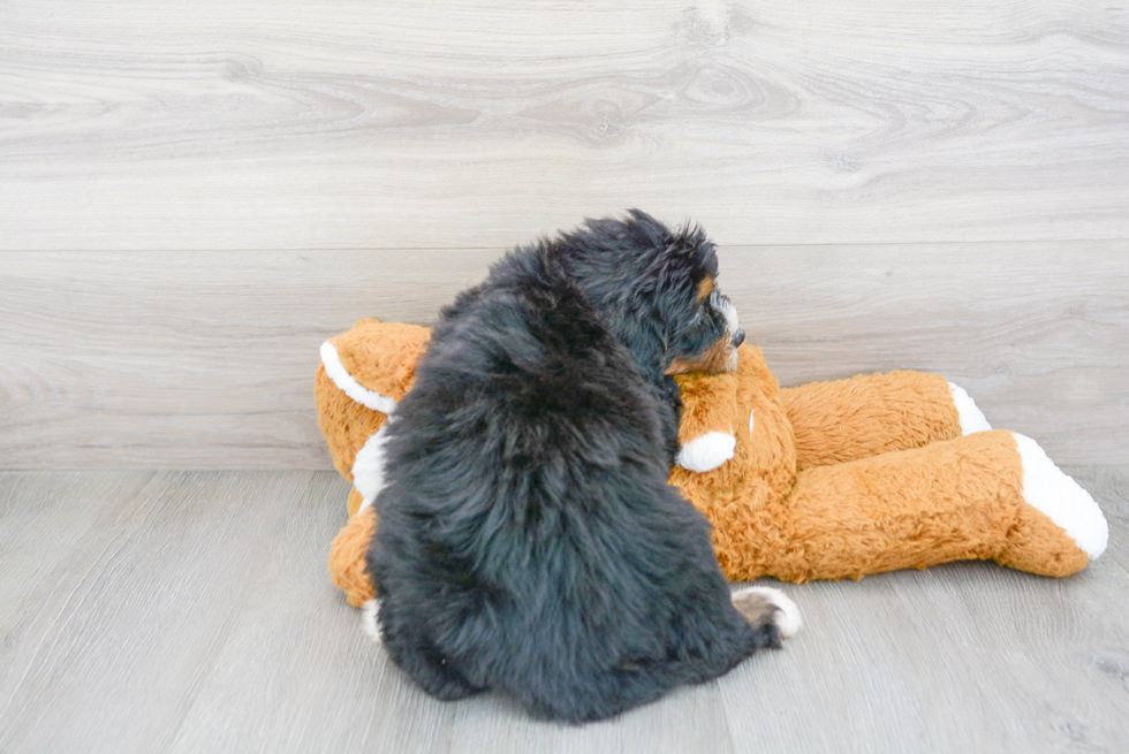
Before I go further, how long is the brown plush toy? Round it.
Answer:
53 centimeters
